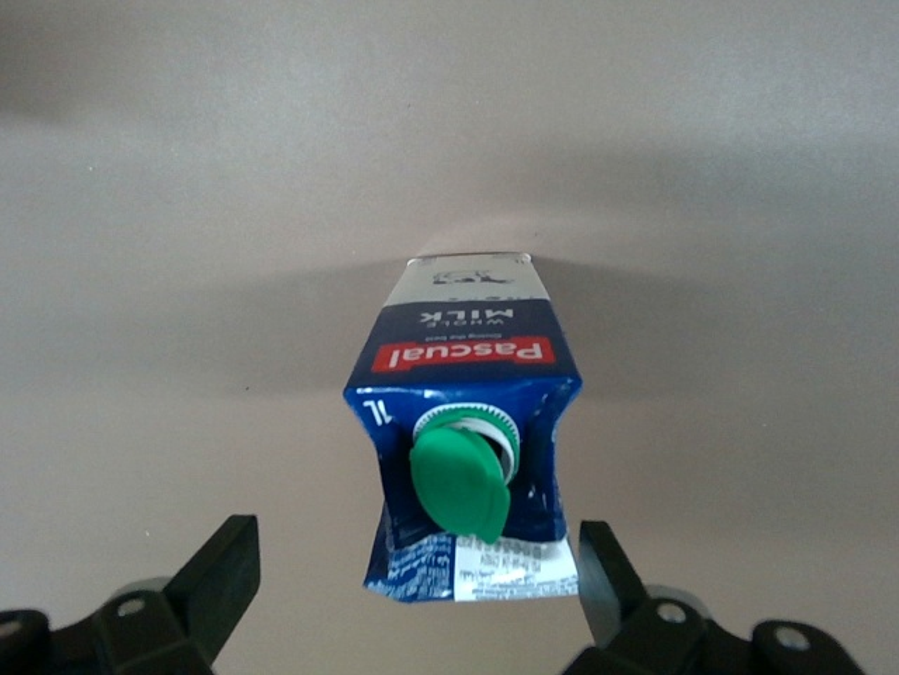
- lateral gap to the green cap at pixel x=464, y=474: 13 millimeters right
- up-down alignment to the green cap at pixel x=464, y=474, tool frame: 29 millimeters up
